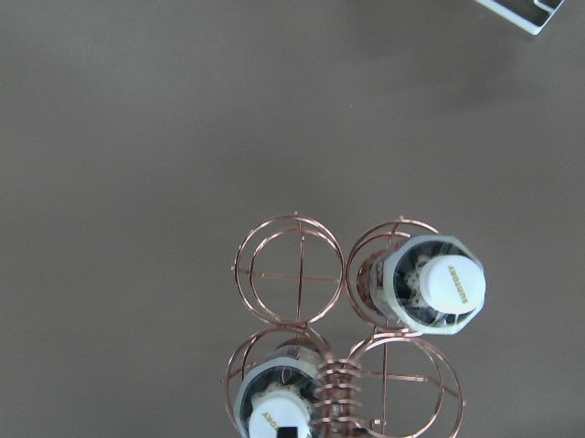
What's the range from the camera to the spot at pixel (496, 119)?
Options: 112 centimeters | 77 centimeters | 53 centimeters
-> 53 centimeters
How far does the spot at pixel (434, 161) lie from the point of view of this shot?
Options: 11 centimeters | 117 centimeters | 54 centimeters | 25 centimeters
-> 54 centimeters
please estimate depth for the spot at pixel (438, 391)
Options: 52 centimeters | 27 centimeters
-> 52 centimeters
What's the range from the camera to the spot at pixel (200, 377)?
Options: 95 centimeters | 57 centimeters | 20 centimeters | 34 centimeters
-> 57 centimeters
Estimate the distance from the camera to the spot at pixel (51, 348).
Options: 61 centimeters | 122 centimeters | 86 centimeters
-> 61 centimeters
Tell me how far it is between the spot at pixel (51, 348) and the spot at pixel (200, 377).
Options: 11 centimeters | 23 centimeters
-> 23 centimeters
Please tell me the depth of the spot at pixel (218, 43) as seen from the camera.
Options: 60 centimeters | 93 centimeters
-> 60 centimeters
